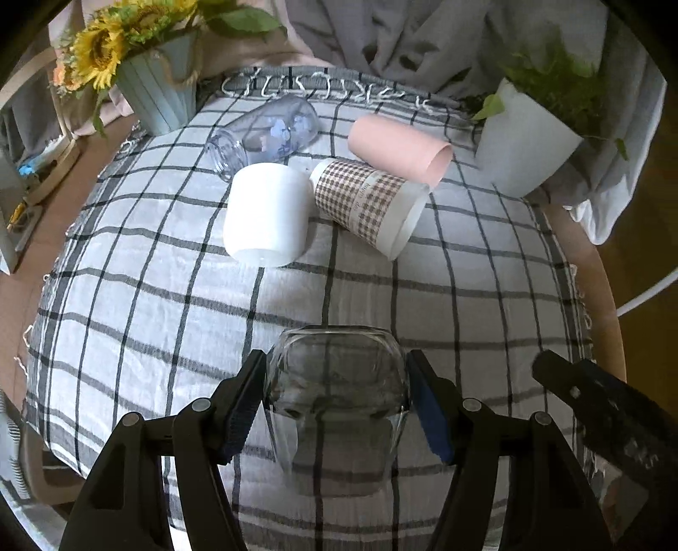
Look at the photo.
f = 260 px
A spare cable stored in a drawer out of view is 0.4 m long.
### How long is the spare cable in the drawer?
The spare cable is 0.4 m long.

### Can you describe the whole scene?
A black gripper holds a clear container above a table covered with a checked, fringed cloth. Several cups and a clear jar lie further back on the cloth. Potted plants or flowers stand at both back corners, with draped fabric behind them.

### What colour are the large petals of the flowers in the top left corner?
The large petals are yellow.

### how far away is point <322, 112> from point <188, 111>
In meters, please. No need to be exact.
0.22

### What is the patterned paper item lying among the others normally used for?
Holding drinks

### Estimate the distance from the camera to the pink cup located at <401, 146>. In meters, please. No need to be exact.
0.23

